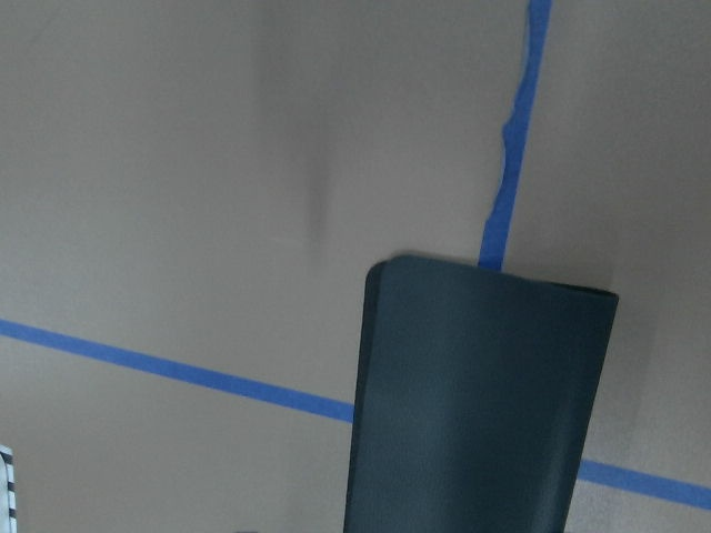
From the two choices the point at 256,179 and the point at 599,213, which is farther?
the point at 256,179

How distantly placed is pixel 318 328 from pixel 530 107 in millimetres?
136

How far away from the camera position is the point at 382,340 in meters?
0.233

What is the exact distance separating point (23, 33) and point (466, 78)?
22.4 centimetres

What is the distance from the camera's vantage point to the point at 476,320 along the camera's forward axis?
0.218m

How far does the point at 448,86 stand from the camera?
0.692 feet

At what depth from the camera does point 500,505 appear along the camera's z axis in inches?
9.00

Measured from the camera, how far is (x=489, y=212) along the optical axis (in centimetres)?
21.6

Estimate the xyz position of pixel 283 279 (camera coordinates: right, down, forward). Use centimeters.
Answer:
(-3.5, 0.7, 24.8)

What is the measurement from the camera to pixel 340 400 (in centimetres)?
25.2

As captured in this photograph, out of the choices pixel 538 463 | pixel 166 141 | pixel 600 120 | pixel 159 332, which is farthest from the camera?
pixel 159 332

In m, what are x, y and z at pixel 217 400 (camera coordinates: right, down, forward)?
(-0.073, 0.072, 0.271)

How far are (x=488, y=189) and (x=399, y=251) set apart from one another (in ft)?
0.153

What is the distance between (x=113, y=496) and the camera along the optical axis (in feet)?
1.000

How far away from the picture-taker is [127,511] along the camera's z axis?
304 mm

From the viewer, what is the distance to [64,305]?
28.7 centimetres

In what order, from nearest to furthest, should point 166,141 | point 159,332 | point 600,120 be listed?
1. point 600,120
2. point 166,141
3. point 159,332

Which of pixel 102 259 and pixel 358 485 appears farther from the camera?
pixel 102 259

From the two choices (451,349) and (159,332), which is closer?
(451,349)

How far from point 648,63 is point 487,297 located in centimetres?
10.7

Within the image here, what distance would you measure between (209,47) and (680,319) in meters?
0.234

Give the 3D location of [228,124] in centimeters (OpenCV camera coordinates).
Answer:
(-6.0, -6.6, 24.0)

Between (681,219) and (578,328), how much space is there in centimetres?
5.7
